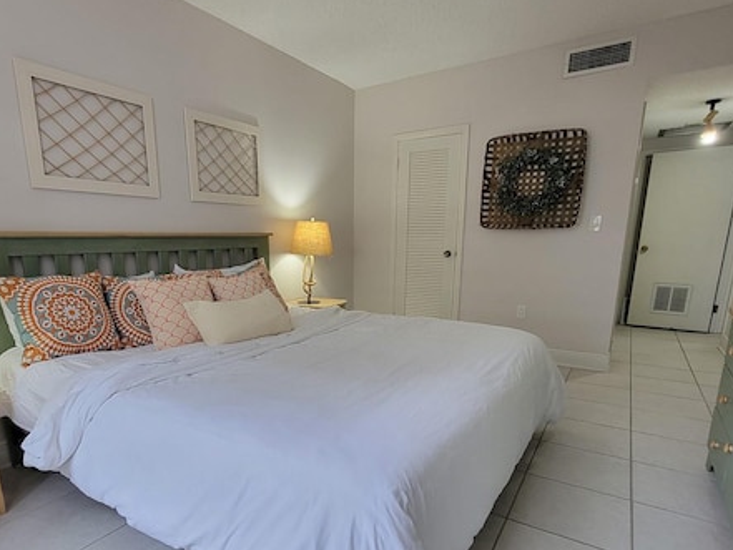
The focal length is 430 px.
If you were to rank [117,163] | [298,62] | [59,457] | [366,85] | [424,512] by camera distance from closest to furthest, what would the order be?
[424,512]
[59,457]
[117,163]
[298,62]
[366,85]

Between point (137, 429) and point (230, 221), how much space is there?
2108 millimetres

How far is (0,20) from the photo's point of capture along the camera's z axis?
1.92m

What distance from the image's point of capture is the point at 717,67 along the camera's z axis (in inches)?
131

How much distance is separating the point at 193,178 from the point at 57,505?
79.8 inches

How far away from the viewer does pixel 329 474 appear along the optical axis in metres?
0.96

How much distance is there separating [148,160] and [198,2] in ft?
3.55

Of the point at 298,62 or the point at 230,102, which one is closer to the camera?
the point at 230,102

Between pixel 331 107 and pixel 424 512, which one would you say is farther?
pixel 331 107

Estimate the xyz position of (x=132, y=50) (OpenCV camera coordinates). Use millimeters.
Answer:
(-1358, -1271, 2482)

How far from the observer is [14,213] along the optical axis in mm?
1953

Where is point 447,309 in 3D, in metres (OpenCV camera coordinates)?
(0.76, 0.37, 4.31)

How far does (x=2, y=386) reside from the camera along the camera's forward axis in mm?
1700

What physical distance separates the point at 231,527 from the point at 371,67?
386cm

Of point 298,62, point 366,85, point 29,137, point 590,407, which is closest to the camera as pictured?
point 29,137

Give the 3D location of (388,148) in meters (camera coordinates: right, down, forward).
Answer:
(0.17, -1.21, 4.46)

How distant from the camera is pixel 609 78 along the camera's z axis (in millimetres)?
3604

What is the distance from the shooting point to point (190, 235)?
276cm

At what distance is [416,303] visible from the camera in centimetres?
446

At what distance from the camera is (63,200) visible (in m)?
2.15

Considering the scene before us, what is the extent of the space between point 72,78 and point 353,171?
281cm

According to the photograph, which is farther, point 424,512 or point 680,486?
point 680,486

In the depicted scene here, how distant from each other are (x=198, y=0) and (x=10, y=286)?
2.09 m
